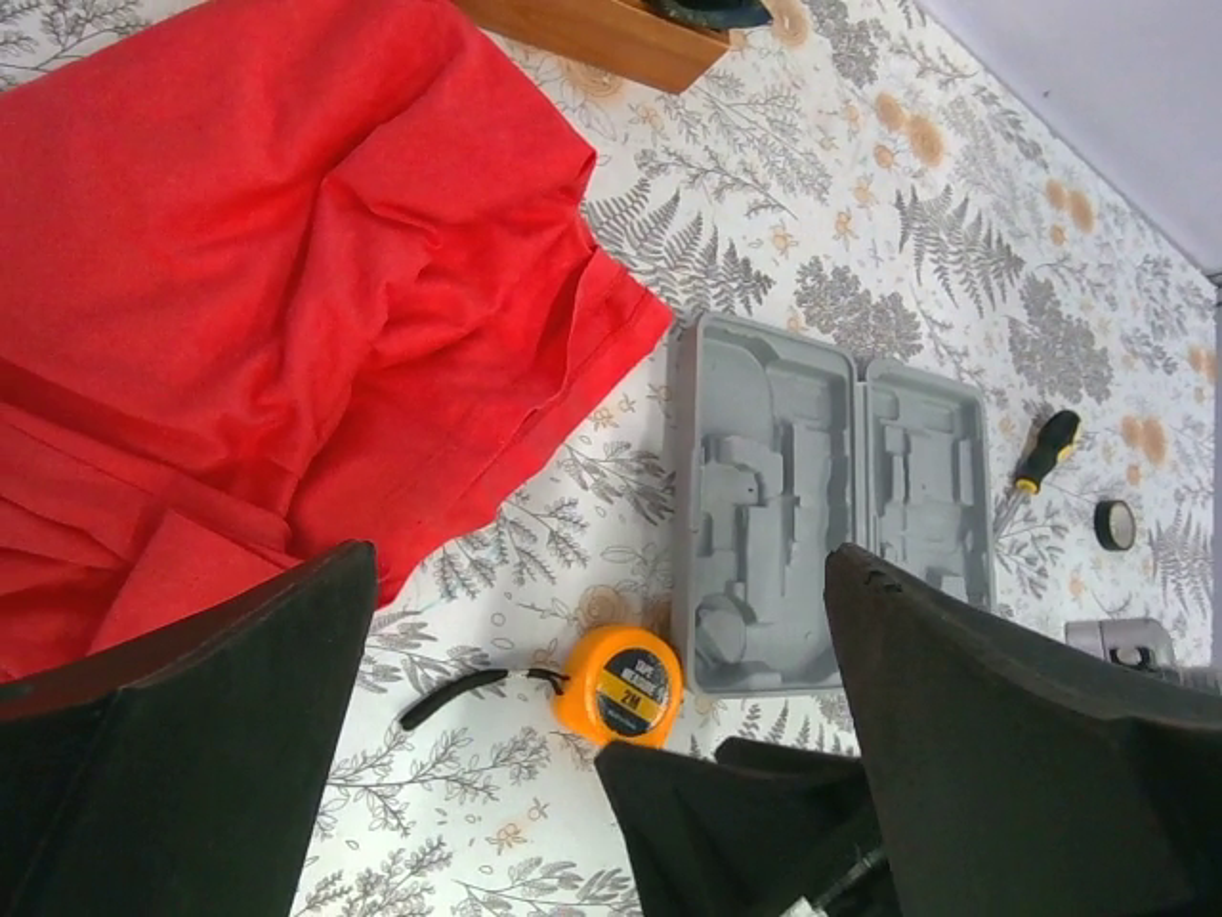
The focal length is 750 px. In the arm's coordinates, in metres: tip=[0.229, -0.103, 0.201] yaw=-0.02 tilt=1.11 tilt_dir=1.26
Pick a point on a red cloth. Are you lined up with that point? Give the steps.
Red cloth: pixel (316, 310)
Spot straight below the gripper: (376, 572)
Offset right in the image ≈ -0.038 m
Offset up in the image ≈ 0.095 m
Image right, in the arm's axes = (cos(yaw), sin(yaw)) = (cos(-0.02), sin(-0.02)) = (1.000, -0.020)
Image up, in the arm's axes = (-sin(yaw), cos(yaw)) = (0.020, 1.000)
Move = offset right × image right + offset up × image up = -0.038 × (1.000, -0.020) + 0.095 × (0.020, 1.000) = (-0.036, 0.096) m
Target = tip + move = (0.229, -0.103) + (-0.036, 0.096) = (0.193, -0.007) m
Distance to move = √((-0.036)² + 0.096²) = 0.103 m
Lined up (within 0.02 m)? 0.103 ≥ 0.02, so no
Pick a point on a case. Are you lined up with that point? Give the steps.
Case: pixel (816, 457)
Spot straight below the gripper: (376, 572)
Offset right in the image ≈ 0.252 m
Offset up in the image ≈ 0.071 m
Image right, in the arm's axes = (cos(yaw), sin(yaw)) = (cos(-0.02), sin(-0.02)) = (1.000, -0.020)
Image up, in the arm's axes = (-sin(yaw), cos(yaw)) = (0.020, 1.000)
Move = offset right × image right + offset up × image up = 0.252 × (1.000, -0.020) + 0.071 × (0.020, 1.000) = (0.253, 0.066) m
Target = tip + move = (0.229, -0.103) + (0.253, 0.066) = (0.482, -0.037) m
Distance to move = √(0.253² + 0.066²) = 0.261 m
Lined up (within 0.02 m)? 0.261 ≥ 0.02, so no
